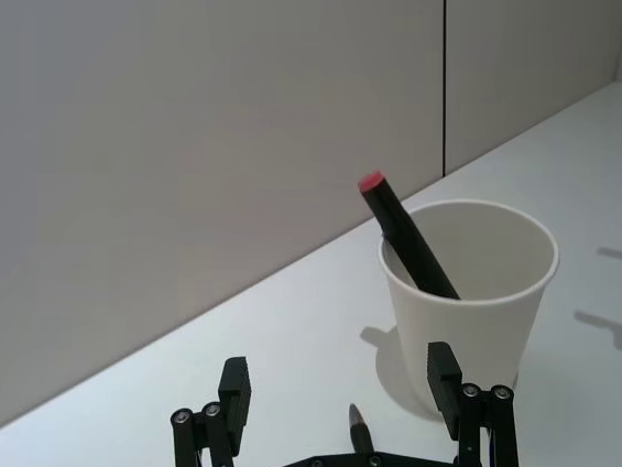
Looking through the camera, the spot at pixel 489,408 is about 0.152 m away.
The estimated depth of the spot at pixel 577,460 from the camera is 0.245 m.
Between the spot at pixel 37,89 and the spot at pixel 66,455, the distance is 0.229 m.
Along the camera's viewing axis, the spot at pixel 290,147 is 0.359 m out.
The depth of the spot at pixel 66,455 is 0.287 m.
